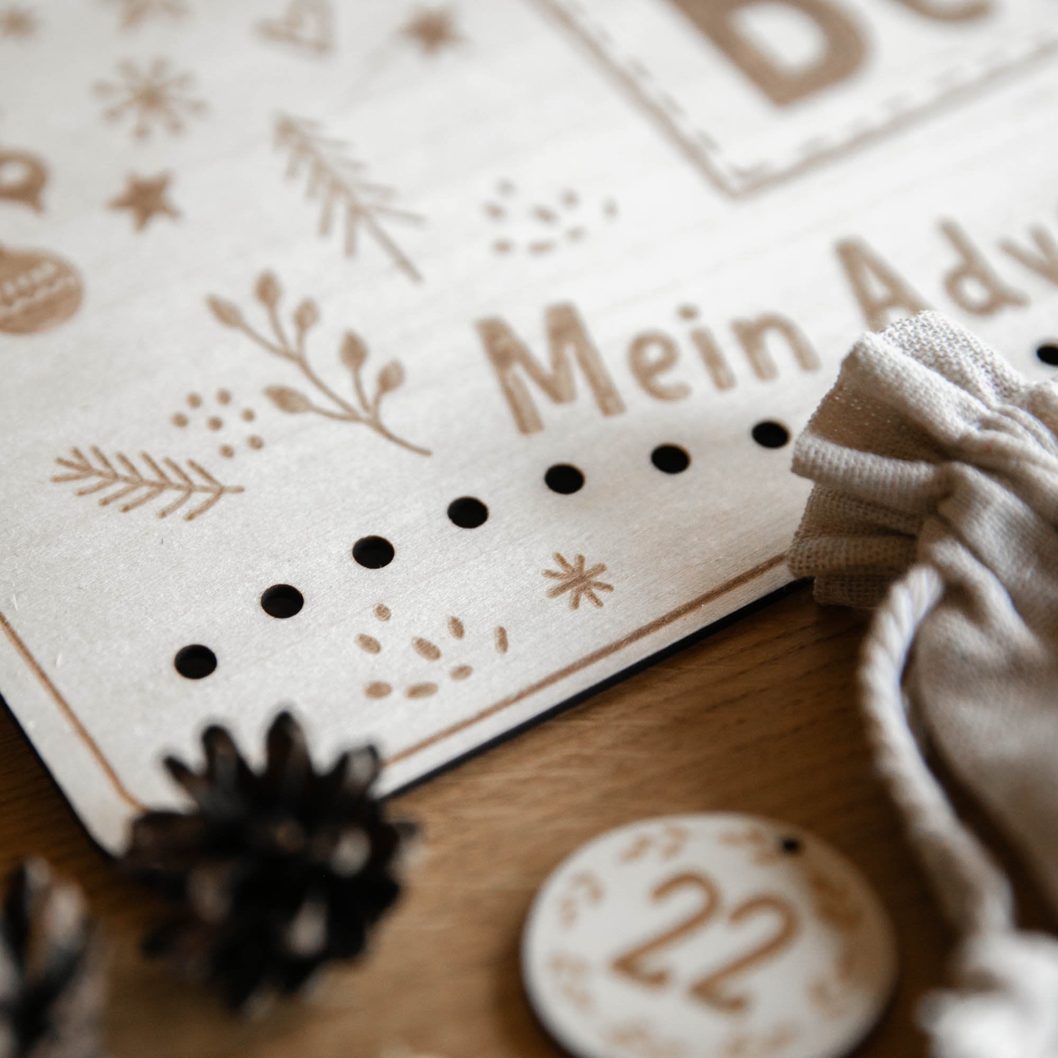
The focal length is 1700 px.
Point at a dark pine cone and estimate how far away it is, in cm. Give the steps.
Position in the image: (268, 862)
Edge pixels: (180, 966), (370, 746)
Size in pixels = √((370 - 180)² + (966 - 746)²) = 291 px
Real size ≈ 3.8 cm
Distance = focal length · real size / size in pixels = 1700 · 3.8 / 291 = 22.2 cm
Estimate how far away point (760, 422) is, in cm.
28.9
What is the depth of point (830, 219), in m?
0.314
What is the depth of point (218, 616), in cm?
26.5
